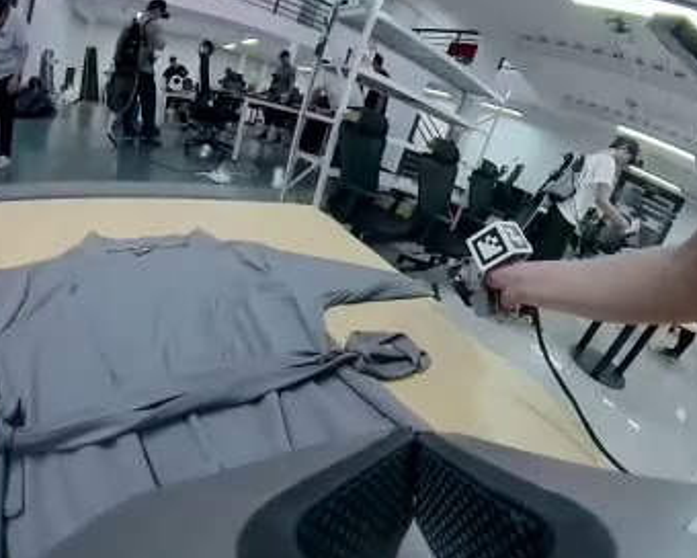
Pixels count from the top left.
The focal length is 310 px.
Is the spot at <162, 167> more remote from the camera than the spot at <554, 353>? yes
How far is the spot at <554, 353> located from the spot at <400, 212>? 1.67 meters
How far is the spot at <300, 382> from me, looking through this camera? 0.37 meters
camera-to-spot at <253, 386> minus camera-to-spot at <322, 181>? -2.01 meters
